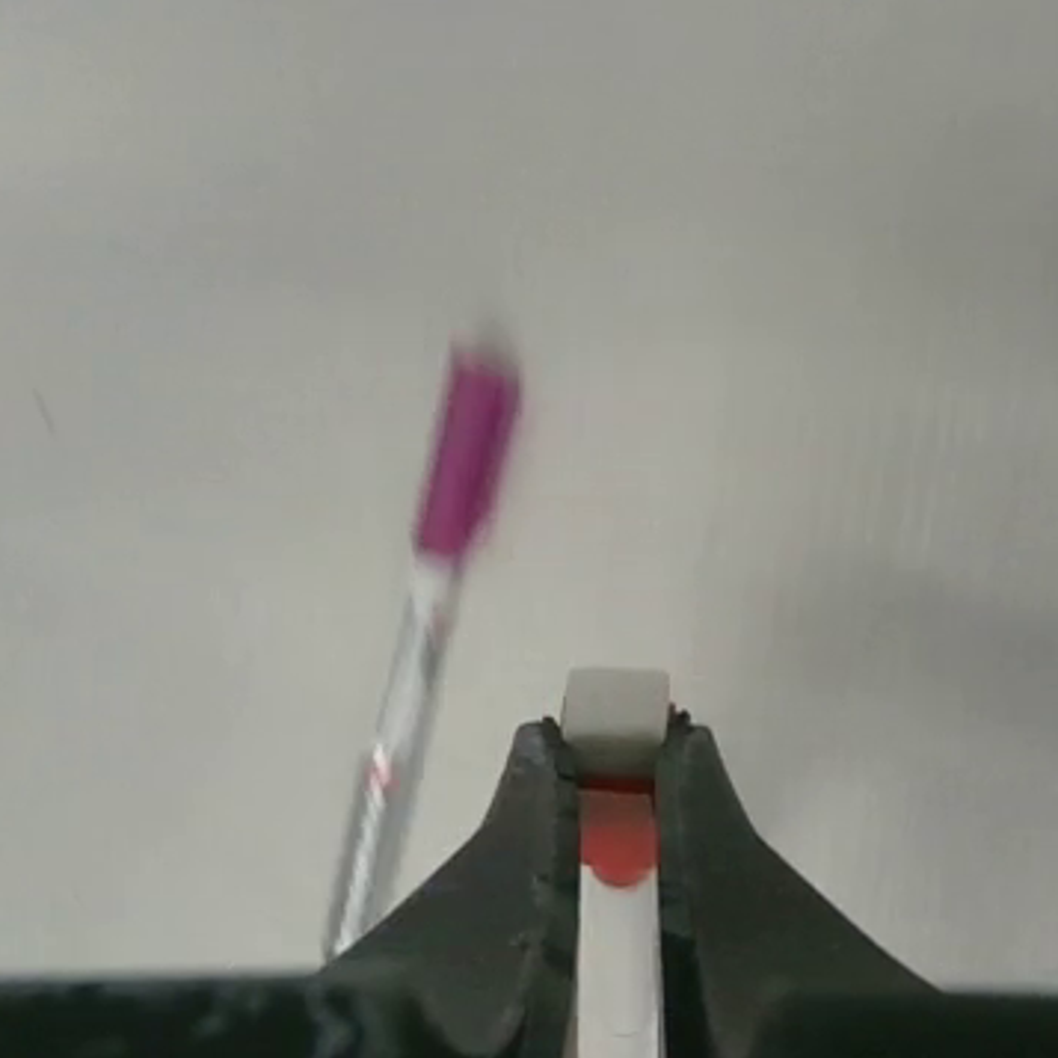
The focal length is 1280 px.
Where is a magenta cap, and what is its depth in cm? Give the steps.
Location: (484, 389)
Edge pixels: (446, 560), (492, 345)
Apparent size = sqrt((492 - 446)^2 + (560 - 345)^2) = 220 px
Physical size: about 4.4 cm
Distance from the camera = focal length * physical size / apparent size = 1280 * 4.4 / 220 = 25.6 cm
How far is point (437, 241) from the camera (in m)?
0.26
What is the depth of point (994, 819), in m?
0.21
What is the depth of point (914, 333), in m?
0.21
